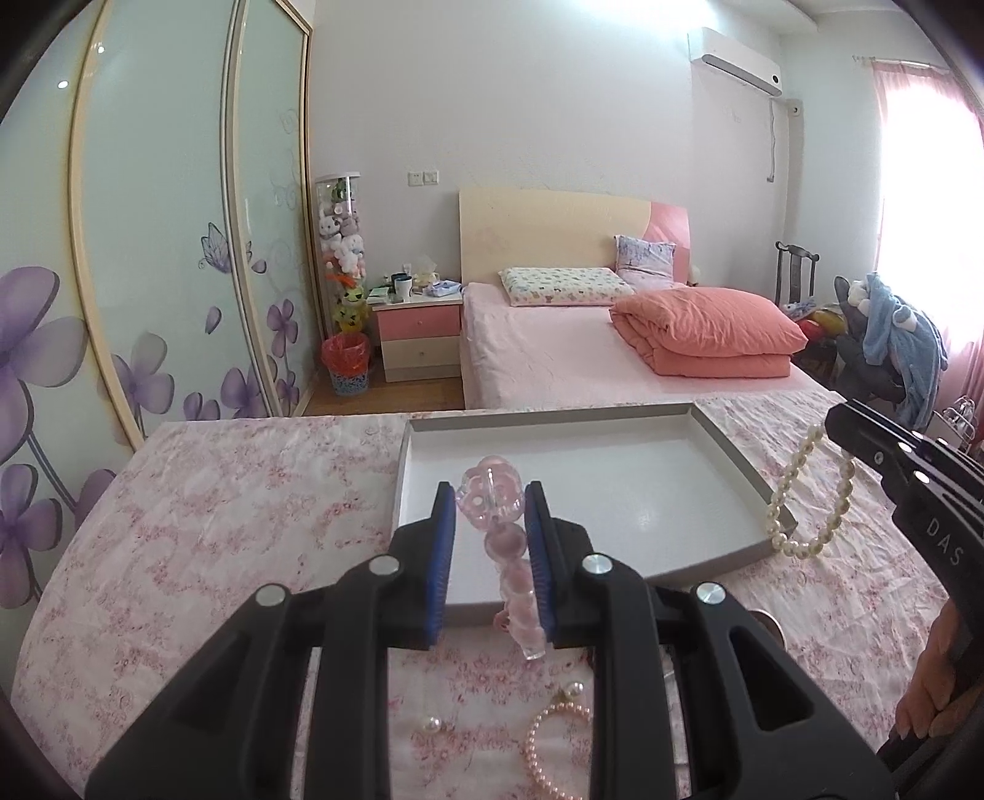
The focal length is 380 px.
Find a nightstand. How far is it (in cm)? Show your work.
Position in the image: (418, 332)
Edge pixels: (415, 295), (422, 379)
Span in the image = sqrt((422 - 415)^2 + (379 - 295)^2) = 84 px
Real span: about 46.0 cm
Distance = focal length * real span / span in the image = 380 * 46.0 / 84 = 208.1 cm
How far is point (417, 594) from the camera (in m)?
0.069
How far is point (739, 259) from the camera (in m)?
2.264
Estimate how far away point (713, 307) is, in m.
1.153
